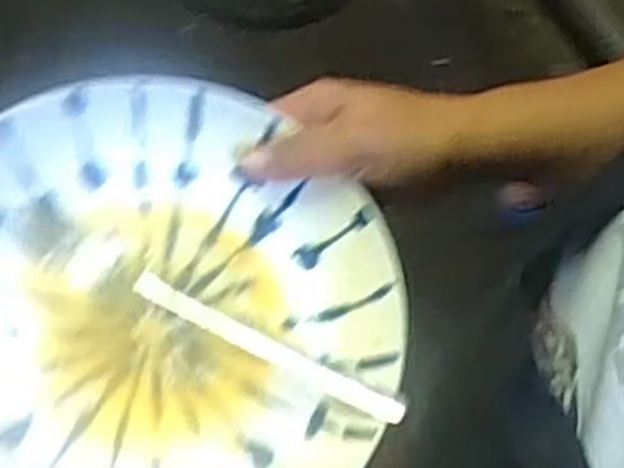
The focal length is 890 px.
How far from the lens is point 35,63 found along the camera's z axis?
156.8 cm

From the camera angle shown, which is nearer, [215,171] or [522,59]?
[215,171]

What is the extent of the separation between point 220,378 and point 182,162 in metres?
0.11

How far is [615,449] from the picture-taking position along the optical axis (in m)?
0.26

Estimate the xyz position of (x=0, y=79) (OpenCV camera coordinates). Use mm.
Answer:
(-527, -264, 1521)

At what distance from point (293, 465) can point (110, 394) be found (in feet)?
0.30

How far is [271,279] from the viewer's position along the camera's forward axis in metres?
0.45

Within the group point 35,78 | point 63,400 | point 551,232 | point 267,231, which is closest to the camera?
point 63,400

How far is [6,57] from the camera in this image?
151.5 cm

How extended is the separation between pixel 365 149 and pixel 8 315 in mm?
181

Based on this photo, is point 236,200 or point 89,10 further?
point 89,10

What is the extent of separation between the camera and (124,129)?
43.8 cm

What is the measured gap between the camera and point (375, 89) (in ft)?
1.42

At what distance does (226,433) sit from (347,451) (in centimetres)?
5.9

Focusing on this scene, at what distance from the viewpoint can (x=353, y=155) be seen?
420 mm

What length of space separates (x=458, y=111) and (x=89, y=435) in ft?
0.75

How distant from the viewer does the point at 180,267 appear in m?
0.45

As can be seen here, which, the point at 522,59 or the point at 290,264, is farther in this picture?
the point at 522,59

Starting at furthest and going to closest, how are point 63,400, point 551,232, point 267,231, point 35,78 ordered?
1. point 35,78
2. point 551,232
3. point 267,231
4. point 63,400

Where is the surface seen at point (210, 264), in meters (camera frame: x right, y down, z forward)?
(-0.050, 0.015, 0.446)

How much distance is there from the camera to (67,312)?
1.388 feet

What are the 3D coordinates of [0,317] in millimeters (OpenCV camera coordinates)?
(-141, 37, 413)

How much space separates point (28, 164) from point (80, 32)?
1.29 metres
